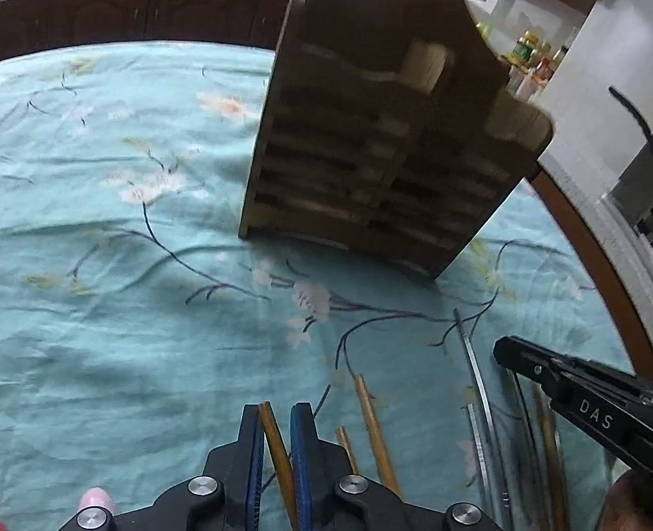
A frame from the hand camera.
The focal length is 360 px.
Need depth of the wooden slatted utensil holder at pixel (384, 142) from the camera.
I'd say 18.1 cm.
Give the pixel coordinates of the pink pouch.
I can't tell, because I don't see any pink pouch.
